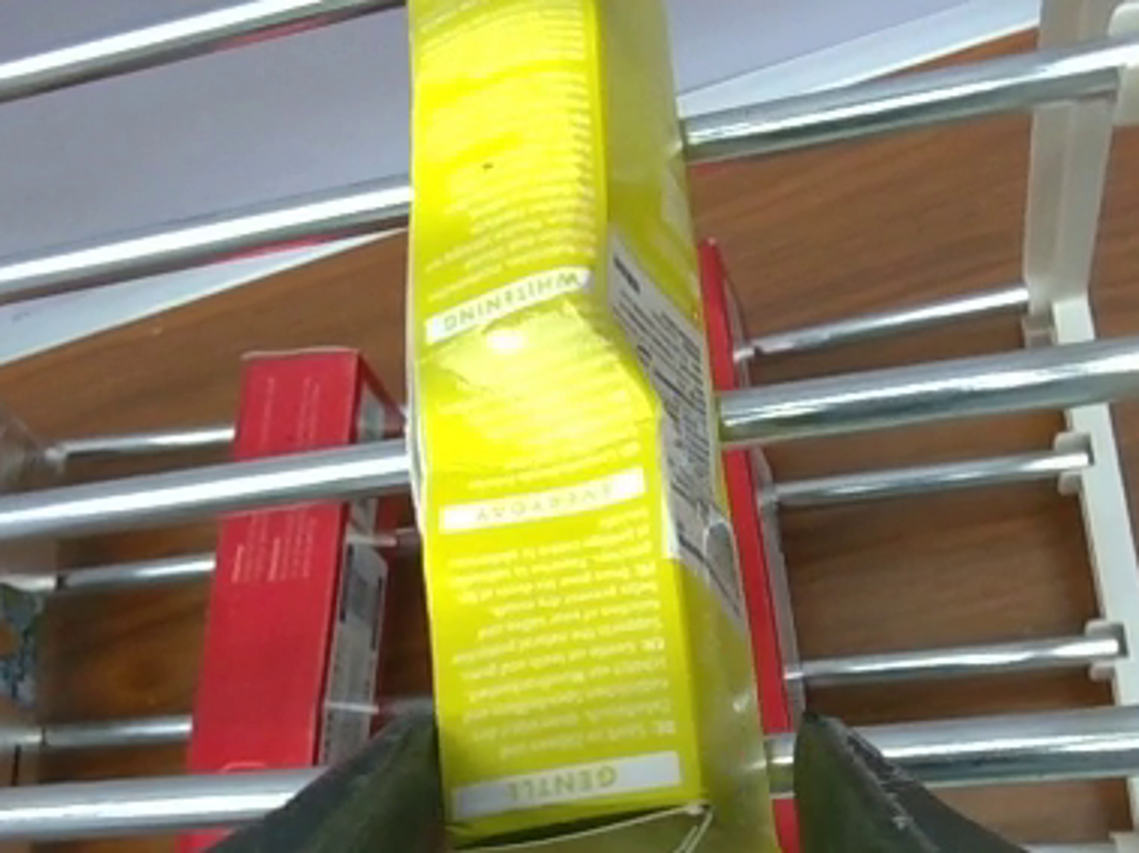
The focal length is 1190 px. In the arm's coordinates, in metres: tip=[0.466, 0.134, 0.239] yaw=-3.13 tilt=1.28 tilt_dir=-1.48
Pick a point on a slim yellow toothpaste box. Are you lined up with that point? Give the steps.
Slim yellow toothpaste box: at (605, 770)
Going straight down, the gripper lands at: (613, 742)
Offset right in the picture ≈ 0.003 m
Offset up in the picture ≈ -0.007 m
Picture right, in the arm's axes = (cos(yaw), sin(yaw)) = (cos(-3.13), sin(-3.13)) = (-1.000, -0.012)
Picture up, in the arm's axes = (-sin(yaw), cos(yaw)) = (0.012, -1.000)
Move = offset right * picture right + offset up * picture up = 0.003 * (-1.000, -0.012) + (-0.007) * (0.012, -1.000) = (-0.003, 0.007) m
New position = tip + move = (0.466, 0.134) + (-0.003, 0.007) = (0.463, 0.141) m
Length of the move = sqrt((-0.003)^2 + 0.007^2) = 0.008 m
Lined up (within 0.02 m)? 0.008 < 0.02, so yes
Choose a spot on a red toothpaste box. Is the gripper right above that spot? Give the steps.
Red toothpaste box: at (290, 644)
Going straight down, the gripper lands at: (613, 742)
Offset right in the picture ≈ -0.134 m
Offset up in the picture ≈ 0.077 m
Picture right, in the arm's axes = (cos(yaw), sin(yaw)) = (cos(-3.13), sin(-3.13)) = (-1.000, -0.012)
Picture up, in the arm's axes = (-sin(yaw), cos(yaw)) = (0.012, -1.000)
Move = offset right * picture right + offset up * picture up = -0.134 * (-1.000, -0.012) + 0.077 * (0.012, -1.000) = (0.135, -0.075) m
New position = tip + move = (0.466, 0.134) + (0.135, -0.075) = (0.601, 0.059) m
Length of the move = sqrt(0.135^2 + (-0.075)^2) = 0.154 m
Lined up (within 0.02 m)? 0.154 >= 0.02, so no
